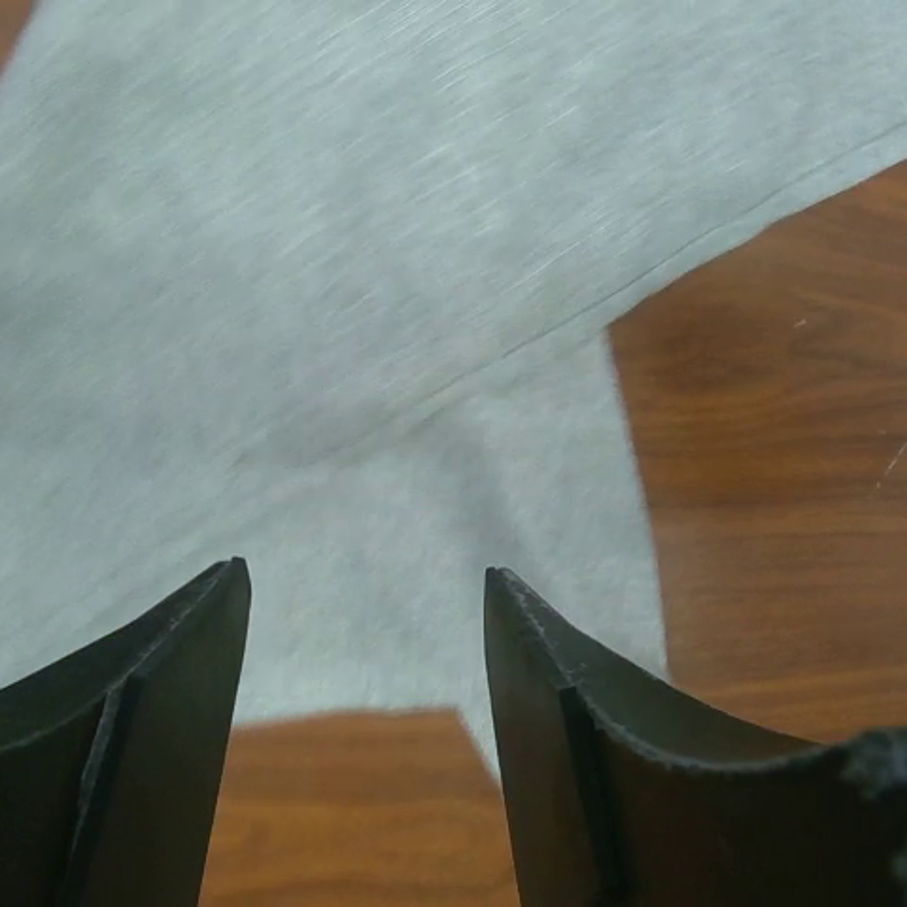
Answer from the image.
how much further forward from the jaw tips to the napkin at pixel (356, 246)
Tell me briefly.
Approximately 4.9 inches.

